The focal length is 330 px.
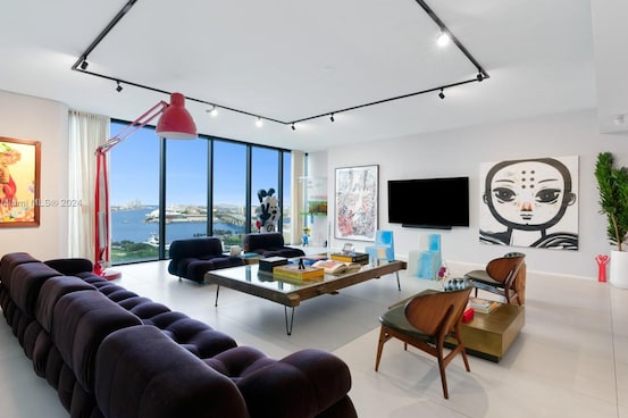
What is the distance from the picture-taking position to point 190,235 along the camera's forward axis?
24.2 ft

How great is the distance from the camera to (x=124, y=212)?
6418 mm

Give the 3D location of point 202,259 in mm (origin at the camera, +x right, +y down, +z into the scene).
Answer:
(-1859, 836, 5386)

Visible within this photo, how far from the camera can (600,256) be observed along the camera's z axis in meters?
5.61

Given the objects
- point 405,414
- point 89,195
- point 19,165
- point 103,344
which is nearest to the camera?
point 103,344

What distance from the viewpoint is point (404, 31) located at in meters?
3.06

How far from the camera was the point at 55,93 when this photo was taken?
15.0 ft

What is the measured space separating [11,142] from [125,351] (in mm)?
5039

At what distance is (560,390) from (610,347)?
120cm

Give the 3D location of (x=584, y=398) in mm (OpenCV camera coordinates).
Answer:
(1830, 1283, 2339)

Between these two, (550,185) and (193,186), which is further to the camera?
(193,186)

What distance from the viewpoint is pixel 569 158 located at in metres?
5.85

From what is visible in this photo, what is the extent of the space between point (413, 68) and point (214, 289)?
404 cm

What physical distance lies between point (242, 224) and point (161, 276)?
10.9 feet

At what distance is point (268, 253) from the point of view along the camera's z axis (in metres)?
6.02

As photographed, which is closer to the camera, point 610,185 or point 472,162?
point 610,185

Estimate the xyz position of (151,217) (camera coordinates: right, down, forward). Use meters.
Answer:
(-3.45, 0.18, 6.80)

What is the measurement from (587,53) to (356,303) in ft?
12.4

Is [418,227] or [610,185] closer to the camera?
[610,185]

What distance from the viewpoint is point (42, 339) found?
2190 millimetres

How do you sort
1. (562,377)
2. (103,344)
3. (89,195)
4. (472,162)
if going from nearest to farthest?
(103,344), (562,377), (89,195), (472,162)

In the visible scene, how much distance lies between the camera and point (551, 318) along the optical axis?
387 centimetres

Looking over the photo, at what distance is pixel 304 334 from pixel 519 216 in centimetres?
507
